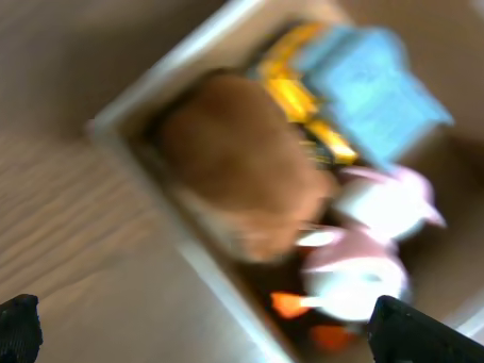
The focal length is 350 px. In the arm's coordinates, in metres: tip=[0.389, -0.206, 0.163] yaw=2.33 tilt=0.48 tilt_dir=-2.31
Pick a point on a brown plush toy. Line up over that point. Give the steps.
Brown plush toy: pixel (237, 159)
Going straight down, the gripper lands at: (202, 267)
Gap right in the picture ≈ 0.018 m
Gap up in the picture ≈ 0.054 m
Picture right, in the arm's axes = (cos(yaw), sin(yaw)) = (cos(2.33), sin(2.33)) = (-0.688, 0.725)
Picture up, in the arm's axes = (-sin(yaw), cos(yaw)) = (-0.725, -0.688)
Move = gap right × picture right + gap up × picture up = 0.018 × (-0.688, 0.725) + 0.054 × (-0.725, -0.688) = (-0.052, -0.024) m
Goal = tip + move = (0.389, -0.206) + (-0.052, -0.024) = (0.337, -0.230) m
Length of the move = √((-0.052)² + (-0.024)²) = 0.057 m
Already lined up (within 0.02 m)? 0.057 ≥ 0.02, so no
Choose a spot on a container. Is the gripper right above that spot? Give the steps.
Container: pixel (471, 261)
Going straight down, the gripper lands at: (202, 267)
Gap right in the picture ≈ 0.162 m
Gap up in the picture ≈ -0.004 m
Picture right, in the arm's axes = (cos(yaw), sin(yaw)) = (cos(2.33), sin(2.33)) = (-0.688, 0.725)
Picture up, in the arm's axes = (-sin(yaw), cos(yaw)) = (-0.725, -0.688)
Move = gap right × picture right + gap up × picture up = 0.162 × (-0.688, 0.725) + (-0.004) × (-0.725, -0.688) = (-0.109, 0.120) m
Goal = tip + move = (0.389, -0.206) + (-0.109, 0.120) = (0.280, -0.086) m
Length of the move = √((-0.109)² + 0.120²) = 0.162 m
Lined up (within 0.02 m)? 0.162 ≥ 0.02, so no
